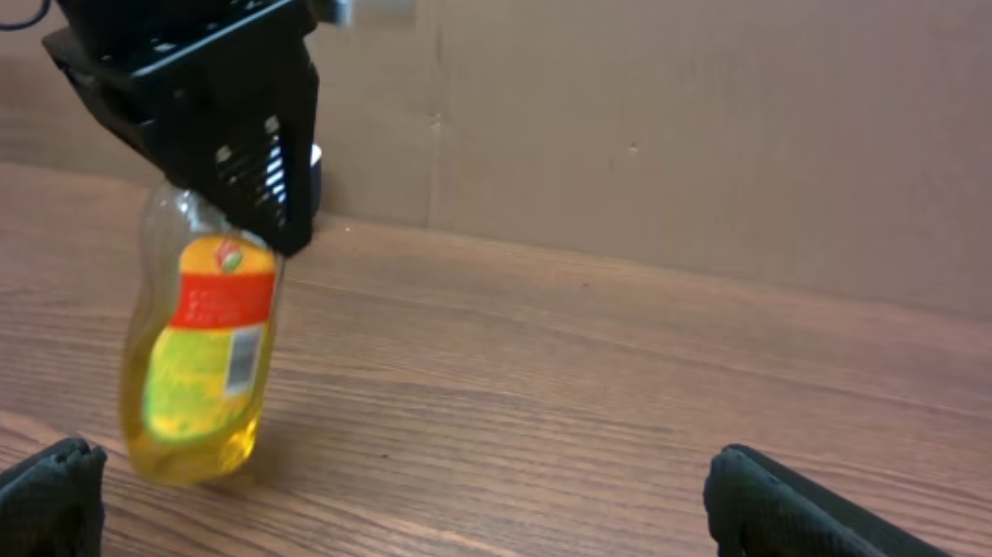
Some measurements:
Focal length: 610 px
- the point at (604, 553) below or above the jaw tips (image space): below
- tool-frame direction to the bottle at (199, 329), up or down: down
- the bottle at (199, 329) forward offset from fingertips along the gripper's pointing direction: 5.4 in
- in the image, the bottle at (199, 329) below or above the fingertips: above
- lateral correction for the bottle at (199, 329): left
